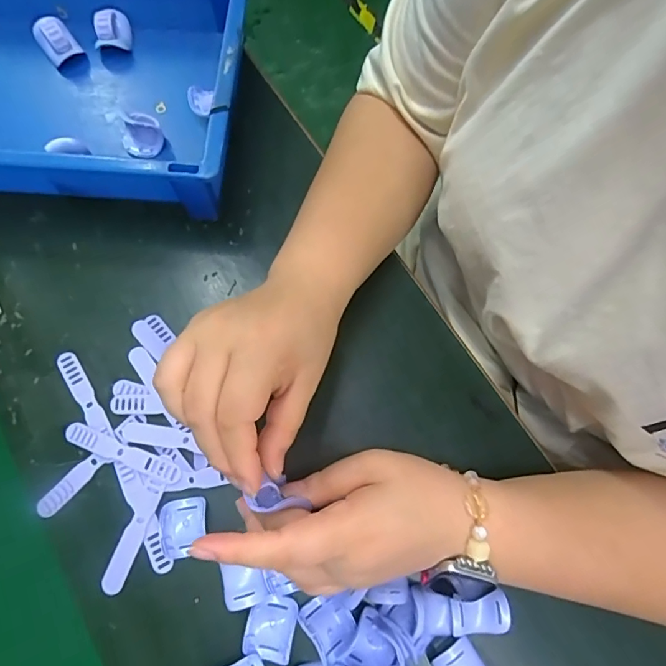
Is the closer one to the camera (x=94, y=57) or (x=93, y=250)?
(x=93, y=250)

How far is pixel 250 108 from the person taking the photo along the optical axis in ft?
1.417

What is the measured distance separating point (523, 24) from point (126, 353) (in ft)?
1.094

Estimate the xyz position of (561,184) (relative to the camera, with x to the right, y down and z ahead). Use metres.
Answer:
(0.114, -0.074, 0.234)

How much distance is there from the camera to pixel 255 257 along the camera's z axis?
394mm

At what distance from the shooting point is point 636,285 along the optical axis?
0.237 m

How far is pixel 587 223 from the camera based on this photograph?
24.1cm

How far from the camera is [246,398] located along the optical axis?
0.231m

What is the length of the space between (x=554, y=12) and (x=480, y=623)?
35.6cm

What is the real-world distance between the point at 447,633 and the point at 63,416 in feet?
1.025

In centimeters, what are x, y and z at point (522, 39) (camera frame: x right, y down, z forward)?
(9.6, -14.9, 23.7)

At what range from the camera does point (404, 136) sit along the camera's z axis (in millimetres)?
360

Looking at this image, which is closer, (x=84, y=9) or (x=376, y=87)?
(x=376, y=87)

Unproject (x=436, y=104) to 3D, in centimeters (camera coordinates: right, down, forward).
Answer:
(7.3, -16.1, 32.9)

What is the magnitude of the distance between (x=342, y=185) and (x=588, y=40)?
0.535ft

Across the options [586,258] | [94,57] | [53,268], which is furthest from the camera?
[94,57]

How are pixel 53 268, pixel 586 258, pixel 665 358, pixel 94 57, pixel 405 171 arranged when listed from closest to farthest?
1. pixel 665 358
2. pixel 586 258
3. pixel 405 171
4. pixel 53 268
5. pixel 94 57

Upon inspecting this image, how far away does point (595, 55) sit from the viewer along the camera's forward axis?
0.212 m

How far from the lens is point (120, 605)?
316 mm

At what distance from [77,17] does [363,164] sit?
0.319m

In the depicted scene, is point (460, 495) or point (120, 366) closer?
point (460, 495)

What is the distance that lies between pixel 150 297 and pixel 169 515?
0.169 meters

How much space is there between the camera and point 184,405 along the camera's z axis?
0.238 meters
